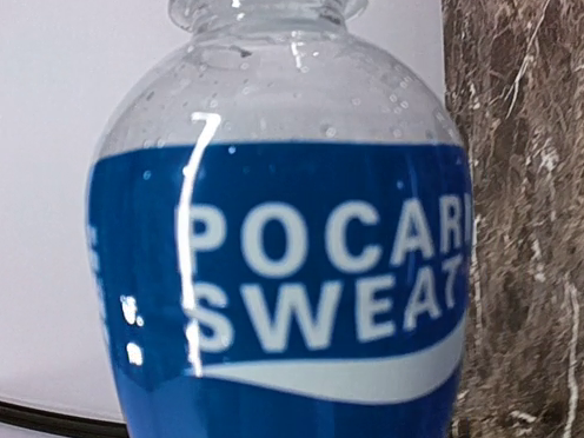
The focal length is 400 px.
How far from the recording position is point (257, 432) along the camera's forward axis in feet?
0.163

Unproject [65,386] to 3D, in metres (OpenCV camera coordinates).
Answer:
(-0.384, 0.278, 0.565)

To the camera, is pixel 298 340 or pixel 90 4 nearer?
pixel 298 340

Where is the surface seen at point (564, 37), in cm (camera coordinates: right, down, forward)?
(26.6, -18.2, 30.7)

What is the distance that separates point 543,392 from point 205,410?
393 millimetres

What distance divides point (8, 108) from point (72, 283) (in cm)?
31.6

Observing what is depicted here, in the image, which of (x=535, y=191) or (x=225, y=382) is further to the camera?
(x=535, y=191)

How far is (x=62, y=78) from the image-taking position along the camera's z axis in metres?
0.563

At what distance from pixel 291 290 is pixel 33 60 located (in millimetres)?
726

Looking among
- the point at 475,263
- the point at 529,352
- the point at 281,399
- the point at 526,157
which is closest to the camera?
the point at 281,399

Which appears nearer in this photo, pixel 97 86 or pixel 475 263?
pixel 475 263

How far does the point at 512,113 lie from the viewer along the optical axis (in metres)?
0.404

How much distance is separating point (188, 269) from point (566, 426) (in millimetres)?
386

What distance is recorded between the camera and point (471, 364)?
0.457 meters

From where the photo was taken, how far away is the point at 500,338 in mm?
402

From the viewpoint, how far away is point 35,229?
0.560 meters

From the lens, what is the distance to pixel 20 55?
0.552 metres

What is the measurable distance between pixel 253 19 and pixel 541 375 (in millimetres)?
407

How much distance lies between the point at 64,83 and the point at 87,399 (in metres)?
0.522

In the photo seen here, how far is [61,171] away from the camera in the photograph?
1.855 feet

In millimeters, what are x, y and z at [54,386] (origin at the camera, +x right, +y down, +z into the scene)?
(-405, 280, 563)

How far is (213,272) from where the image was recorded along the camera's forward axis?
1.97 inches

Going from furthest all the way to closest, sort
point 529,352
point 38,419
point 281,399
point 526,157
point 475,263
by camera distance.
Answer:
1. point 38,419
2. point 475,263
3. point 526,157
4. point 529,352
5. point 281,399
